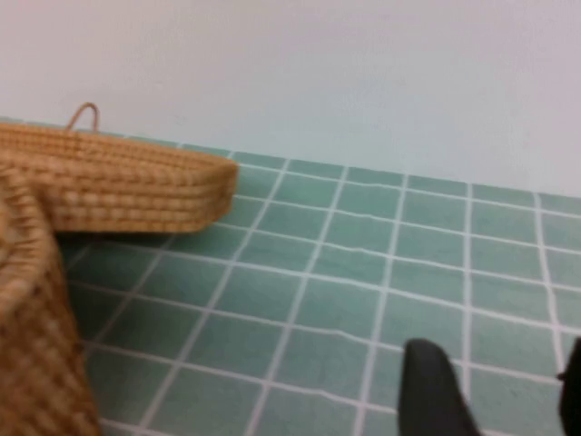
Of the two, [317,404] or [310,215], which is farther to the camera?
[310,215]

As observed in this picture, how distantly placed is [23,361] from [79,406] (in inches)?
1.85

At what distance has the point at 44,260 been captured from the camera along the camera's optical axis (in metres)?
0.170

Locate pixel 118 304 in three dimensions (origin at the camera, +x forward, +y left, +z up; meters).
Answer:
(0.311, 0.096, -0.042)

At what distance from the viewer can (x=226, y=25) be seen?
398 millimetres

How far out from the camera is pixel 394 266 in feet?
1.139

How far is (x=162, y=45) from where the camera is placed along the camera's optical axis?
1.372ft

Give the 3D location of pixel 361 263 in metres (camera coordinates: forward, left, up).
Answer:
(0.348, -0.046, -0.021)

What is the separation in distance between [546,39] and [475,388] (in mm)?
229

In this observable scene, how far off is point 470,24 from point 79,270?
0.957ft

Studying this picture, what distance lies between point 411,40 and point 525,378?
227 mm

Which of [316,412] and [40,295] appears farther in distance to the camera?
[316,412]

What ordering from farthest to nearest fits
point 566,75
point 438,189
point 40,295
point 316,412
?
point 438,189
point 566,75
point 316,412
point 40,295

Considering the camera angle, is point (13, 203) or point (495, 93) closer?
point (13, 203)

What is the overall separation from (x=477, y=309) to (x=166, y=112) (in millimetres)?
286

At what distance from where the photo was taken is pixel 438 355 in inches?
4.16

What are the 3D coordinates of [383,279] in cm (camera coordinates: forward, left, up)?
(33.7, -5.8, -3.0)

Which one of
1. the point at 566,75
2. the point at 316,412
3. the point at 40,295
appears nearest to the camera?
the point at 40,295

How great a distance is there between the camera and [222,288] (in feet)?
1.065

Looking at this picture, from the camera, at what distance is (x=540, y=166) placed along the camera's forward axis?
41.2cm

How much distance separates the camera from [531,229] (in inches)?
15.20

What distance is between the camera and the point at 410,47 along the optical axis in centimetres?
37.9

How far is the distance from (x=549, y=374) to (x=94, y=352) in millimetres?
231
